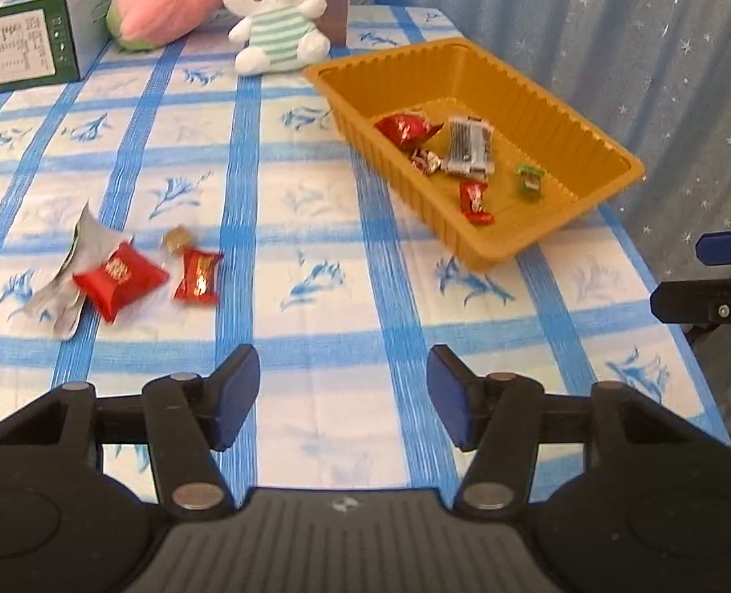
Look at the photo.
From the viewpoint of this photo, the small gold candy at x=176, y=238 is 37 cm away.
From the viewpoint of this photo, the green candy at x=530, y=178 is 44 cm away.
From the viewpoint of this photo, the red pillow pack at x=120, y=279 is 32 cm away.
From the viewpoint of this photo, the green box at x=26, y=28 is 44 cm away.
From the viewpoint of this photo, the grey packet at x=468, y=147 is 45 cm away.
From the viewpoint of this photo, the silver wrapper at x=82, y=250 is 33 cm away.
The distance separating the orange tray at x=534, y=116 and the green box at x=26, y=28 is roughly 62 cm.
